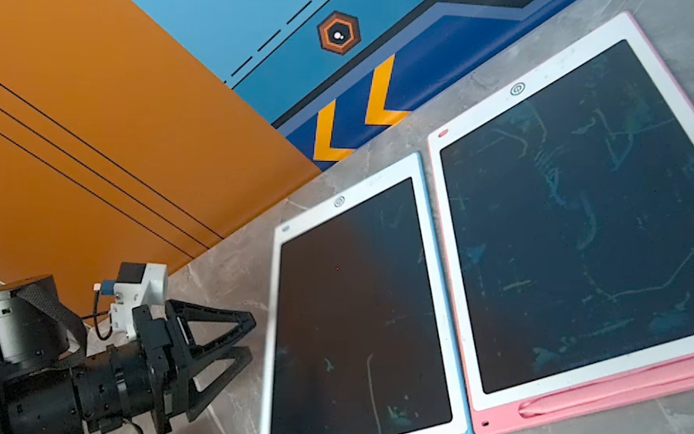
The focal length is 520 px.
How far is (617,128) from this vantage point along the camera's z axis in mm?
405

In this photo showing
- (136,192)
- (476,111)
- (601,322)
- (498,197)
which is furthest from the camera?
(136,192)

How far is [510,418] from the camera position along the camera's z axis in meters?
0.345

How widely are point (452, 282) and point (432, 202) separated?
89mm

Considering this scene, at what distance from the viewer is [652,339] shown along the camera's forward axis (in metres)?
0.319

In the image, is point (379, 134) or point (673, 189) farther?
point (379, 134)

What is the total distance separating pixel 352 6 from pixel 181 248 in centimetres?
44.3

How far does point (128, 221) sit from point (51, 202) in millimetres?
112

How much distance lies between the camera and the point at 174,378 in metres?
0.395

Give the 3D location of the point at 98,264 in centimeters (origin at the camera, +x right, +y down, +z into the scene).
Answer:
(-41.6, 7.2, 81.3)

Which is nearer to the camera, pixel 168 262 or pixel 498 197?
pixel 498 197

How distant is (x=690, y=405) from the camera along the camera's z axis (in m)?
0.296

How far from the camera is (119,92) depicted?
0.590 meters

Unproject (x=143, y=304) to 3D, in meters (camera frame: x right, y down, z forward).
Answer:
(-0.189, 0.075, 0.454)

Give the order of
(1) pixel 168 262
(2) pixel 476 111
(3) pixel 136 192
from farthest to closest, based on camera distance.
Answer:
1. (1) pixel 168 262
2. (3) pixel 136 192
3. (2) pixel 476 111

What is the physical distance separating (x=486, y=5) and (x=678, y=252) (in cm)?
30.3

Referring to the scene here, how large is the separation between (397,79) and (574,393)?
1.205 feet

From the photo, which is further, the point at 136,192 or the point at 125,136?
the point at 136,192

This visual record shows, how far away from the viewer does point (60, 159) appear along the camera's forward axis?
0.658 meters

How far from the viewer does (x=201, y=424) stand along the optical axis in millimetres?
556

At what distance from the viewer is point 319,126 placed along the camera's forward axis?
63.5 cm

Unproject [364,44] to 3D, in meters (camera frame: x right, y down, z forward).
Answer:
(0.014, -0.171, 0.562)

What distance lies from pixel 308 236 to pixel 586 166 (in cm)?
29.5
